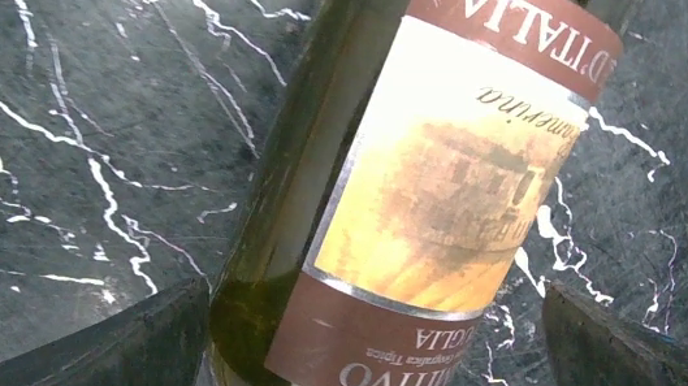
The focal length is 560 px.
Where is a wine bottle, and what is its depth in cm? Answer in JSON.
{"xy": [463, 46], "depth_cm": 11.1}
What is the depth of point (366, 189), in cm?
12.1
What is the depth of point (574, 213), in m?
0.216
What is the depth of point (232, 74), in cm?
17.2
